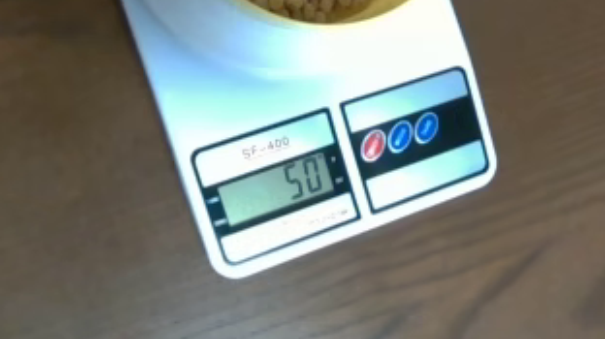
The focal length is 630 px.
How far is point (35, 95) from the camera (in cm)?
28.6
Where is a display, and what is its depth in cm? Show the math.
Location: (295, 181)
Edge pixels: (224, 206), (329, 171)
Apparent size = √((329 - 224)² + (206 - 171)²) = 111 px
Real size ≈ 5.1 cm
Distance from the camera = focal length × real size / apparent size = 630 × 5.1 / 111 = 28.9 cm
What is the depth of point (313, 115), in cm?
29.2
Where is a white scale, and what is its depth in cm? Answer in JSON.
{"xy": [330, 142], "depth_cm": 29.5}
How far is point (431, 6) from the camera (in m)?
0.308
